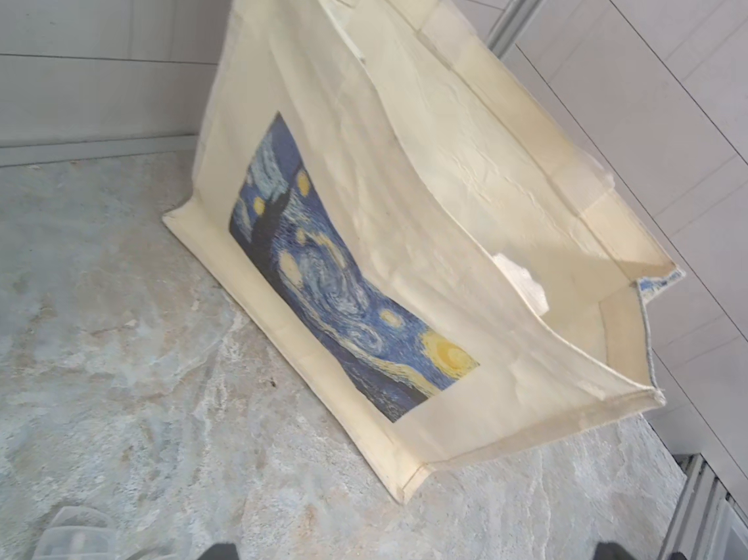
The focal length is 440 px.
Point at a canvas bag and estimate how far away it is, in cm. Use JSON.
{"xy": [399, 214], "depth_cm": 24.6}
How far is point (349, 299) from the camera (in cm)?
31.9
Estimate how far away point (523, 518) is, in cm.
49.0
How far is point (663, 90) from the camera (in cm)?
61.9
